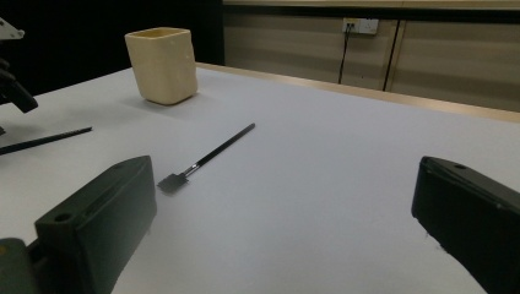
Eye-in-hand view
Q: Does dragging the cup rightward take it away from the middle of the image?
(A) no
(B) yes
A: A
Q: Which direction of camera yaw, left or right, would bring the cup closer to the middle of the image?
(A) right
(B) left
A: B
